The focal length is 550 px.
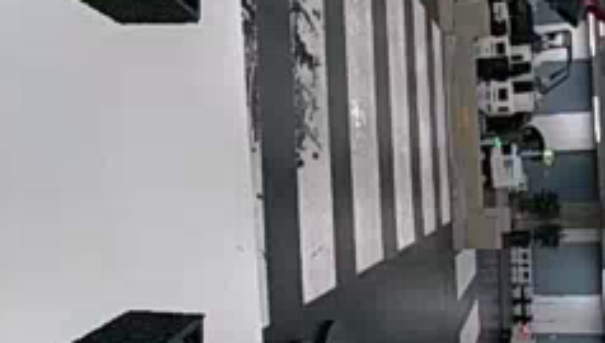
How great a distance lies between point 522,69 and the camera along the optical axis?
8.89m

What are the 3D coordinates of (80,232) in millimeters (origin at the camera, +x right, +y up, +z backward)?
(-153, -43, -422)

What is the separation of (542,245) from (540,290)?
0.98 meters

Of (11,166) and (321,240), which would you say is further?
(321,240)

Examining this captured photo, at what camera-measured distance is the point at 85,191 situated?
1.405 ft

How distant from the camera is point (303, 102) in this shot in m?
2.63

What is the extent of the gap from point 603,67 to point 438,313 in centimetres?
695.4

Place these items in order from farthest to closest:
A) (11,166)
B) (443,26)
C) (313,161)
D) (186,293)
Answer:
(443,26) > (313,161) > (186,293) > (11,166)

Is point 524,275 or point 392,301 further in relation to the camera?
point 524,275

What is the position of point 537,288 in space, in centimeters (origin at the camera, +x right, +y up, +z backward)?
(499.0, -251.1, -1111.7)

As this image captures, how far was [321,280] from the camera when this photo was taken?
8.949 feet

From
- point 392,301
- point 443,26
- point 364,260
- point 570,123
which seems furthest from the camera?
point 570,123

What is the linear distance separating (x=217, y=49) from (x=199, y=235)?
0.19 metres

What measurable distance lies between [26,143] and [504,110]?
9.12 meters

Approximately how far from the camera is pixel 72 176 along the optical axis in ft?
1.37

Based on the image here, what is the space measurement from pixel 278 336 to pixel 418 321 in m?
2.54

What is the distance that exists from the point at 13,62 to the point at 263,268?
1883mm

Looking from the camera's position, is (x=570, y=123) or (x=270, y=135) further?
(x=570, y=123)

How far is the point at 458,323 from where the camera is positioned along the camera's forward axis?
651.3 centimetres

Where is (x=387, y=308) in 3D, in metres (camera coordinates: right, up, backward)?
(0.588, -0.942, -3.755)

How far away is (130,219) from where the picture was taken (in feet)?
1.53

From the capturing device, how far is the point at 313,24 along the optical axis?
278.5cm

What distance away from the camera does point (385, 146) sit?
384.5cm
